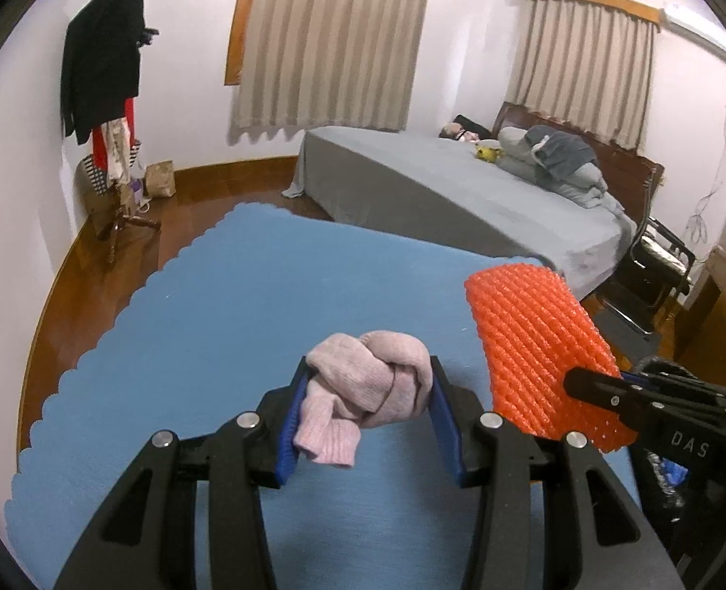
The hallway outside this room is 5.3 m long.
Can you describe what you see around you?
I see a bedroom with a grey-covered bed, drawn curtains and a stand with clothes hanging on it. In front of me is a blue surface with a scalloped edge. Black grippers in the foreground are holding a pink cloth and an orange textured cloth.
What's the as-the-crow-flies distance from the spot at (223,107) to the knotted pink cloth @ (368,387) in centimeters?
Around 239.8 centimeters, point to point.
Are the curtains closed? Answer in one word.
Yes
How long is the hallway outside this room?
The hallway is 5.3 m long.
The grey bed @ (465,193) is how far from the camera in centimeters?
The grey bed @ (465,193) sits about 96.6 centimeters away.
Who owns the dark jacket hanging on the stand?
I can't tell from the photo who owns the jacket.
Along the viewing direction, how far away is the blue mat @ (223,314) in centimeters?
29.1 centimeters or so.
